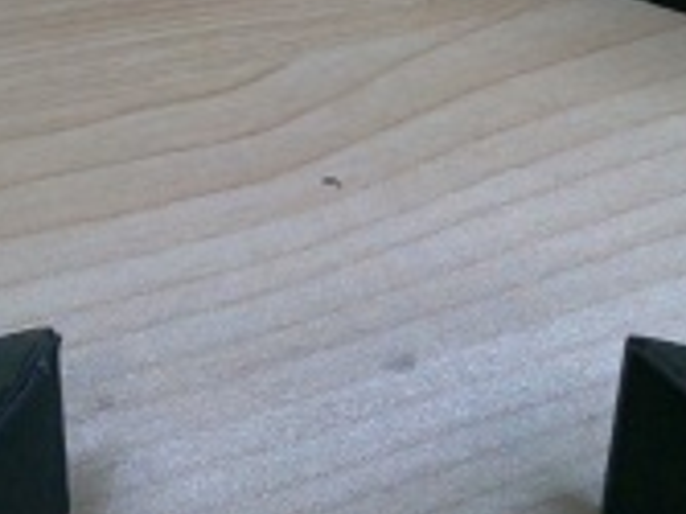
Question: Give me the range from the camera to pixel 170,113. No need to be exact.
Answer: Roughly 14cm

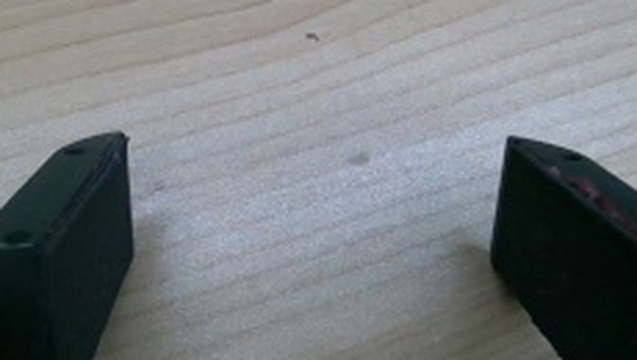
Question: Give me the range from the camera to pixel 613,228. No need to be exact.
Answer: Roughly 7cm

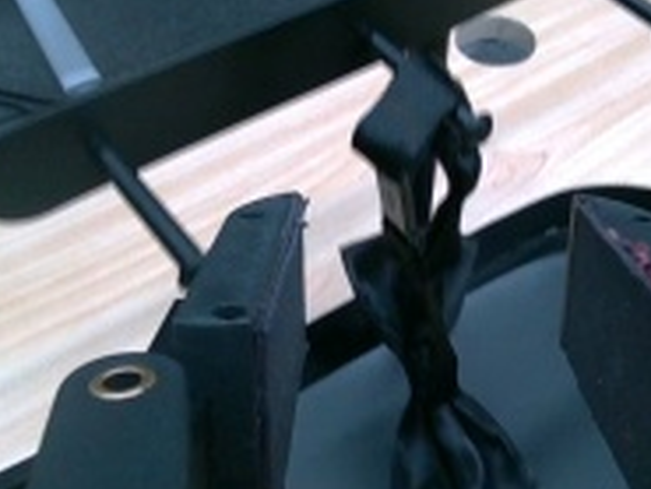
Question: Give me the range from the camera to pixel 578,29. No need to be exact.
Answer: Roughly 46cm

